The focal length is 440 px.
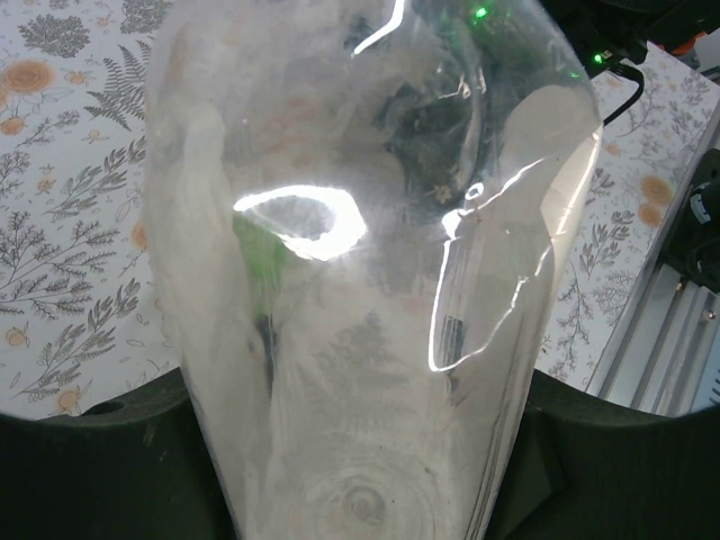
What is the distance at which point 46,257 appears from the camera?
343mm

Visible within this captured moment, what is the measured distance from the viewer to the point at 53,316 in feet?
1.07

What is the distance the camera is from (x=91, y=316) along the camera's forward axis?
0.33 meters

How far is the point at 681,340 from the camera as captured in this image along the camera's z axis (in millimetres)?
423

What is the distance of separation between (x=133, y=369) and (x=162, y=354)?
22mm

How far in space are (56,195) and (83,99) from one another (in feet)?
0.35

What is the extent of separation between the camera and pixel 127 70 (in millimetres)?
431

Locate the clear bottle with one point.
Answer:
(371, 282)

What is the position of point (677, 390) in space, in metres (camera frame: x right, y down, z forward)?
(0.295, 0.110, 0.399)

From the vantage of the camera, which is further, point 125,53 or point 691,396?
point 125,53

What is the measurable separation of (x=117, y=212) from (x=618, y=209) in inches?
19.63

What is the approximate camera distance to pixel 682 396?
1.304 feet

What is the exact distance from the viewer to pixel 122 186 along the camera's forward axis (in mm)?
379

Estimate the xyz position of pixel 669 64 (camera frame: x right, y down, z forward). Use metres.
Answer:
(0.436, -0.287, 0.606)

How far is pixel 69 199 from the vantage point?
1.200ft

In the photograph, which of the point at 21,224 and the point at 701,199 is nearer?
the point at 21,224

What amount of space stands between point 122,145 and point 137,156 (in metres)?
0.02

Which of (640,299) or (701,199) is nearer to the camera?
(640,299)
